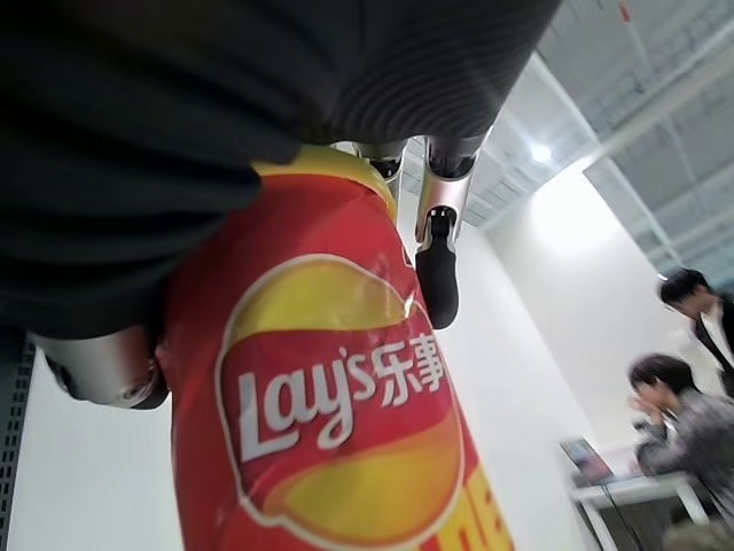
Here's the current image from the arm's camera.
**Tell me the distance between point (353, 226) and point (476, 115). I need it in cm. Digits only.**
3.9

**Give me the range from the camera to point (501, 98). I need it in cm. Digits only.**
8.4

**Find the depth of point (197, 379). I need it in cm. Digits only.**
7.1

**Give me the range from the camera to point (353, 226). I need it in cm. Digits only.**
8.2

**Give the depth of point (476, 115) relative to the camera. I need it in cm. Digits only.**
8.4

